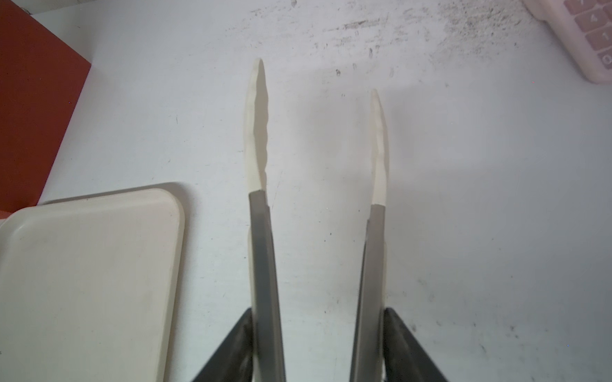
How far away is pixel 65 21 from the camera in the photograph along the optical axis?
1.361 ft

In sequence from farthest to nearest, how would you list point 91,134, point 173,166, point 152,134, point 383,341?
point 91,134
point 152,134
point 173,166
point 383,341

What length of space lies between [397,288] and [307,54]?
0.240m

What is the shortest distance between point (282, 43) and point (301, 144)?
0.451ft

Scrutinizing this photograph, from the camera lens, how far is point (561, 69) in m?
0.191

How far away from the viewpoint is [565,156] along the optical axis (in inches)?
6.64

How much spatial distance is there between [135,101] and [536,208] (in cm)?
42.4

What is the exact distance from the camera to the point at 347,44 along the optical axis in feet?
0.837

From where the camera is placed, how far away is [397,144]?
0.665 feet

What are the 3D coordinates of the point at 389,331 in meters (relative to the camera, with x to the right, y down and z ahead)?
(0.030, 0.047, 0.084)

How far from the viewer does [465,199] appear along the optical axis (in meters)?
0.176

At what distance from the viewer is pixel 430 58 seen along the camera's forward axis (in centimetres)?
22.4

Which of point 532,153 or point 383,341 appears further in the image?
point 532,153

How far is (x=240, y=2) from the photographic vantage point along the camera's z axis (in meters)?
0.328

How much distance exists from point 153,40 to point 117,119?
0.129 meters

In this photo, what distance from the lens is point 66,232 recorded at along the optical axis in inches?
10.00

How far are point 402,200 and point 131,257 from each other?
249 mm

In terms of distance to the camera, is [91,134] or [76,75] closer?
[91,134]

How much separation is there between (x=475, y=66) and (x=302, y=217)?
20.7cm

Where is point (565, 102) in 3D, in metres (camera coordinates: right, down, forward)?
(0.213, -0.068, 0.181)

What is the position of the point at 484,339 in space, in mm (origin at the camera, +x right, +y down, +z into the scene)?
(115, 89, 147)

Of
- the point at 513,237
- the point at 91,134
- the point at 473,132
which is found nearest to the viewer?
the point at 513,237

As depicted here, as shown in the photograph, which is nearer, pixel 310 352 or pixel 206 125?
pixel 310 352
